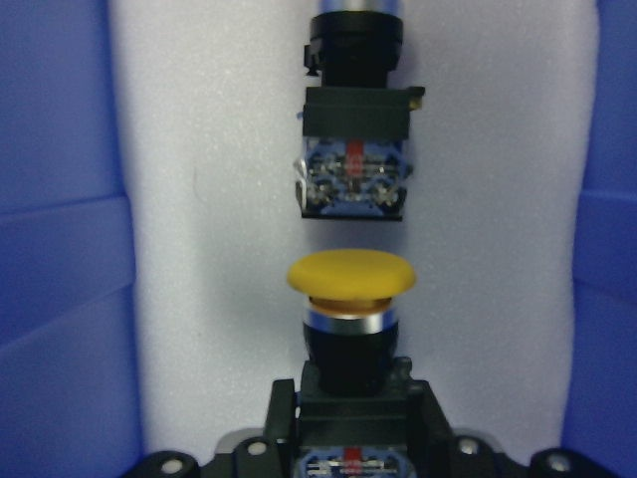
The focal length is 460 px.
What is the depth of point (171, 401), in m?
0.186
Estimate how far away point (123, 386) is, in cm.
17.3
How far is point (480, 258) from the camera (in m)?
0.177
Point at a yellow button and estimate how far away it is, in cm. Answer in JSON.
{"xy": [339, 274], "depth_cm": 13.8}
